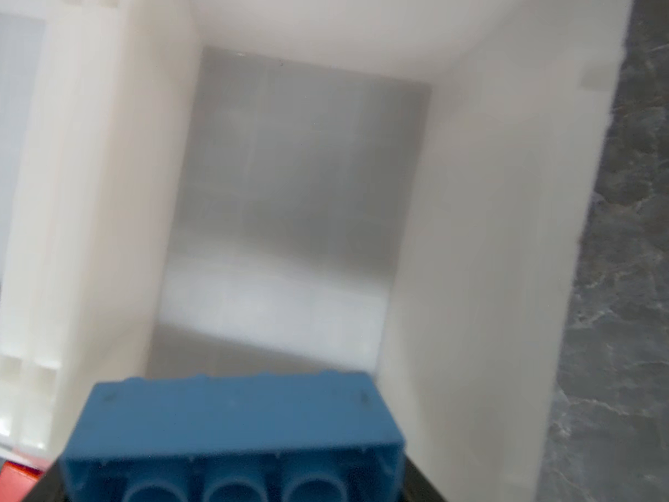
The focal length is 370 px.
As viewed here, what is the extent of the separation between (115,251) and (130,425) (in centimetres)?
5.0

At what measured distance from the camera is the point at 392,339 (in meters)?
0.161

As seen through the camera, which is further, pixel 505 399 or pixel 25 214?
pixel 505 399

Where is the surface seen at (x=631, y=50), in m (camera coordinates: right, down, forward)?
(0.115, -0.077, 0.182)

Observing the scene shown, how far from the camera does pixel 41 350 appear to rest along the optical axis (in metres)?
0.076

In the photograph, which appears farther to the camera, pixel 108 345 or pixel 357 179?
pixel 357 179

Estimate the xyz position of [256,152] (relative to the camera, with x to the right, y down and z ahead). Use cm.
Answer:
(-3.5, -4.0, 15.5)

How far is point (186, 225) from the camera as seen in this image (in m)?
0.151

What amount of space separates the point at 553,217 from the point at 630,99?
122 millimetres

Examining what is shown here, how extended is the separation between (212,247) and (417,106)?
10.3cm

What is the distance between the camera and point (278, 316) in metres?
0.161

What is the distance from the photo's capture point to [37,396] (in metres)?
0.076

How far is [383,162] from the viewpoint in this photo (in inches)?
6.51

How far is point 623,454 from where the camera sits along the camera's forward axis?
0.630 ft

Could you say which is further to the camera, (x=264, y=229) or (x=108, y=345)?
(x=264, y=229)

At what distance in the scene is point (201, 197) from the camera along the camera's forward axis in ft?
0.499
